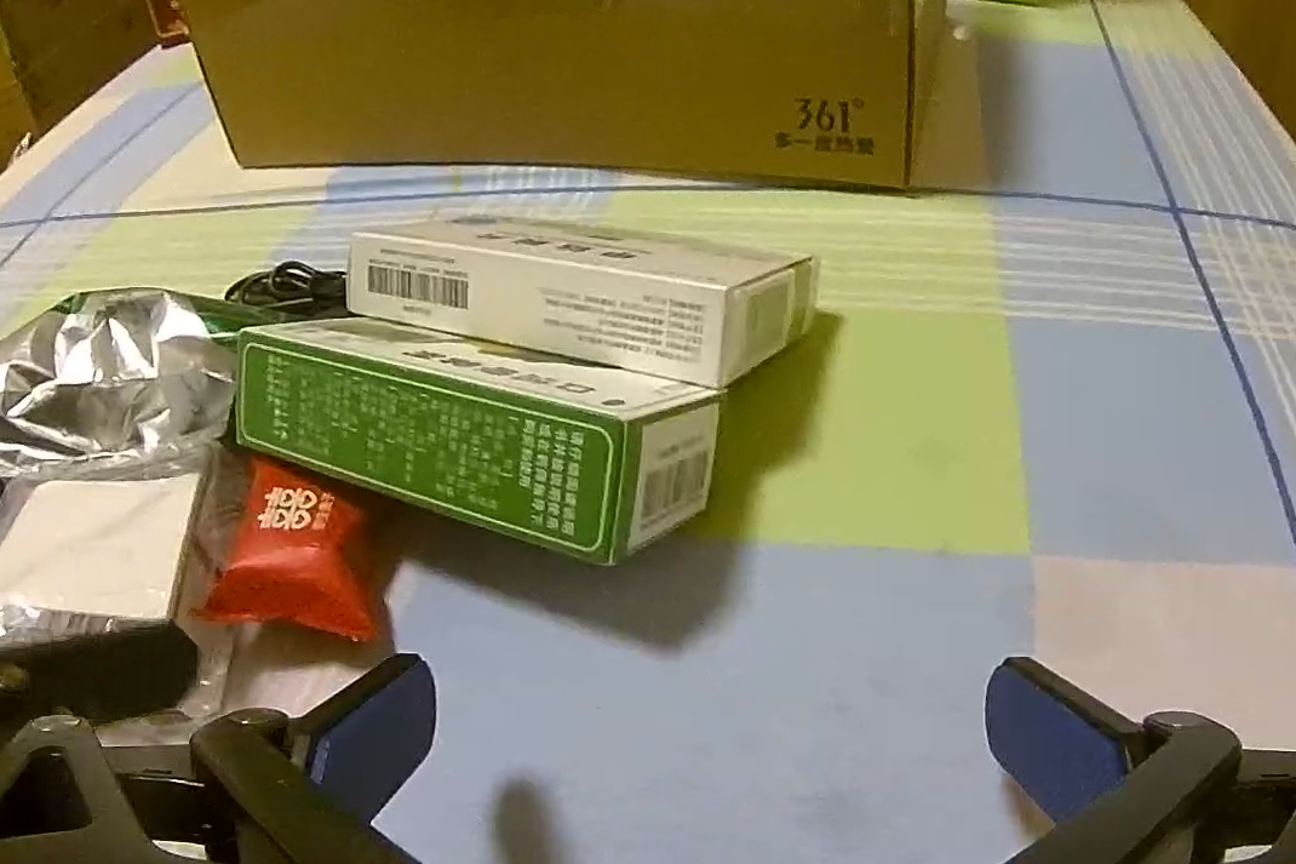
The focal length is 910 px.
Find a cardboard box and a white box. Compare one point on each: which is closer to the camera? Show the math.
Cardboard box: pixel (580, 459), depth ≈ 17.5 cm
White box: pixel (695, 313), depth ≈ 21.0 cm
Compare the depths: 17.5 < 21.0
Closer: cardboard box
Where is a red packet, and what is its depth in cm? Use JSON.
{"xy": [291, 564], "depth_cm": 19.4}
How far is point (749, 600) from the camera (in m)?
0.20
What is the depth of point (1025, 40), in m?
0.43
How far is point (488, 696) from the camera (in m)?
0.19
